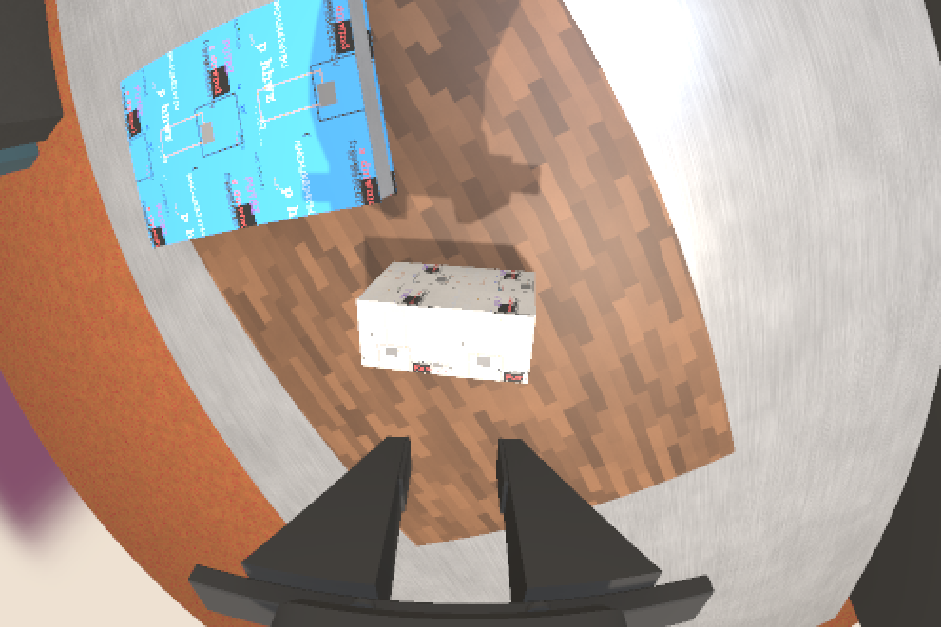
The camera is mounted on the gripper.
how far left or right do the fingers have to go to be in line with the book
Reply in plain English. It's 4.9 inches to the left.
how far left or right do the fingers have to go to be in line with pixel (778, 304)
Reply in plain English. It's 9.4 inches to the right.
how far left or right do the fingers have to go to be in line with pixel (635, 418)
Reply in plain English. It's 5.6 inches to the right.
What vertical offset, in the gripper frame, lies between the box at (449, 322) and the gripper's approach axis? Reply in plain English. A correction of 0.2 inches up.
